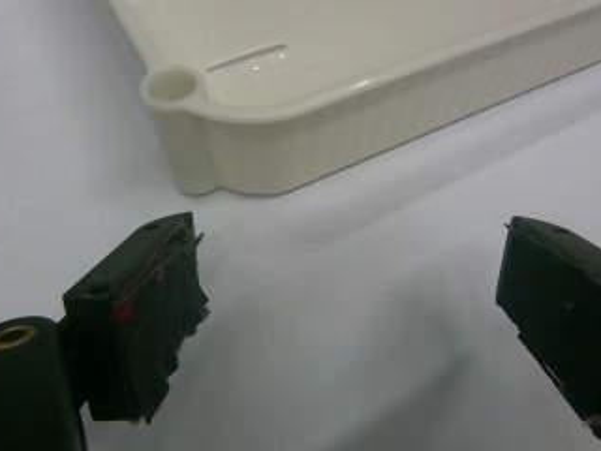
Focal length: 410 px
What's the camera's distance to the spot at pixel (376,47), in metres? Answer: 0.187 m
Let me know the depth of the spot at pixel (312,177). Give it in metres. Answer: 0.142 m
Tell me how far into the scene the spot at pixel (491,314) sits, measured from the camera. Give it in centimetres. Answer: 12.0 cm
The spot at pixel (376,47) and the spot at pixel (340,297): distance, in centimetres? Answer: 12.5 cm
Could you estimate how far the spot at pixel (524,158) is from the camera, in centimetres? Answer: 15.2 cm
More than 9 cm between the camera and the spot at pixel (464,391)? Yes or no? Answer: Yes
